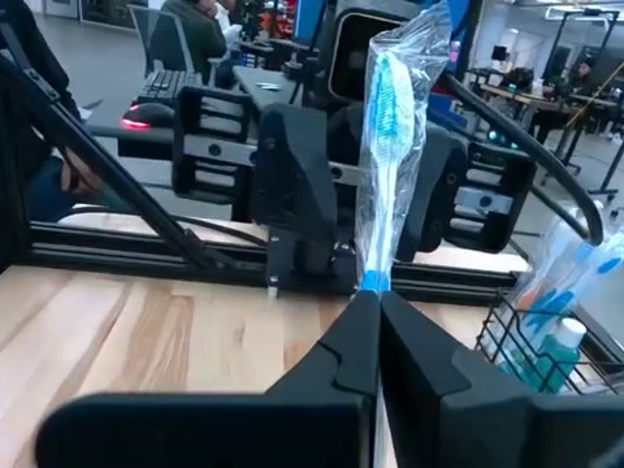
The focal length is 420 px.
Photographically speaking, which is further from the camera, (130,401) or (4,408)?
(4,408)

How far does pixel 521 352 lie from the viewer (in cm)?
40.0

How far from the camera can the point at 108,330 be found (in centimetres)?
44.0

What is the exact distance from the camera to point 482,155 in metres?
0.22

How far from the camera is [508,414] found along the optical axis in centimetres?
3.8

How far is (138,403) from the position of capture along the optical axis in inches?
1.40

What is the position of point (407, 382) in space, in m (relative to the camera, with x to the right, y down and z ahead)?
(0.017, 0.026, 0.073)

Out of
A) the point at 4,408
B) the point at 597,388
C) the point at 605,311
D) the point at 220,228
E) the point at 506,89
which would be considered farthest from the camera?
the point at 506,89

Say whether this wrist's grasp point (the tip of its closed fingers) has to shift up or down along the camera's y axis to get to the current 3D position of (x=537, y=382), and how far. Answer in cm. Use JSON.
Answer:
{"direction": "down", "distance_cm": 12.1}

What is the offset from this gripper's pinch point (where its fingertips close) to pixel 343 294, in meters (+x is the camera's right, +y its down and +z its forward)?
(0.026, 0.060, 0.444)

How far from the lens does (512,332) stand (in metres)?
0.42

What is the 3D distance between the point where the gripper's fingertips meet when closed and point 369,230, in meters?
0.02

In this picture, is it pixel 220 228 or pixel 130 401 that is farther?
pixel 220 228

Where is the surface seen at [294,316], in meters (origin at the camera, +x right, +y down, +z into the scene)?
(-0.020, 0.099, 0.508)

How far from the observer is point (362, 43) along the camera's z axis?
0.21 metres

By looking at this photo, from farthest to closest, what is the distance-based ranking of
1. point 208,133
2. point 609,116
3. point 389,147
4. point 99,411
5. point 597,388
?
point 609,116 > point 597,388 > point 208,133 > point 389,147 > point 99,411

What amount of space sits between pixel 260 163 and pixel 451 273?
0.49 meters

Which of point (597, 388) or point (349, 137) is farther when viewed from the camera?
point (597, 388)

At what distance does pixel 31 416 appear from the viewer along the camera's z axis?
344 millimetres

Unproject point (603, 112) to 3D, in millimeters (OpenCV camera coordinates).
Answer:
(2888, -1204, 3971)

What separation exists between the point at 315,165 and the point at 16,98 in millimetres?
403

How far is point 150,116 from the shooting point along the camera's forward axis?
0.87 metres

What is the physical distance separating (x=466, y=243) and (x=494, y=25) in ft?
17.34

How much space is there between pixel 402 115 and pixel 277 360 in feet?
1.17

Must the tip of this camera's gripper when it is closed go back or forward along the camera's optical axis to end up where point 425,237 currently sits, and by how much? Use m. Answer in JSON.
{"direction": "forward", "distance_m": 0.105}

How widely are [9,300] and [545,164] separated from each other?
0.51 m

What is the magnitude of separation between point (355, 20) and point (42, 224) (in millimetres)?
517
